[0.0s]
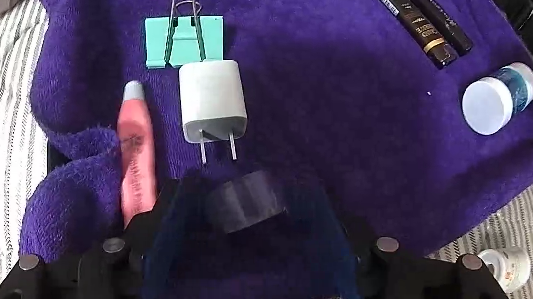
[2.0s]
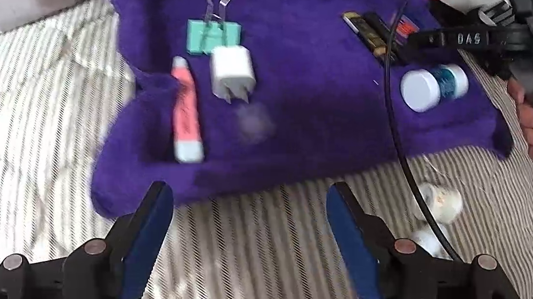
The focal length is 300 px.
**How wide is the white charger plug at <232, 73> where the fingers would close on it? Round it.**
0.03 m

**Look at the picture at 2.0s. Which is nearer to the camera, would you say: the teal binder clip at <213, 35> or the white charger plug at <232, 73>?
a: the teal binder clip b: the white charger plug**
b

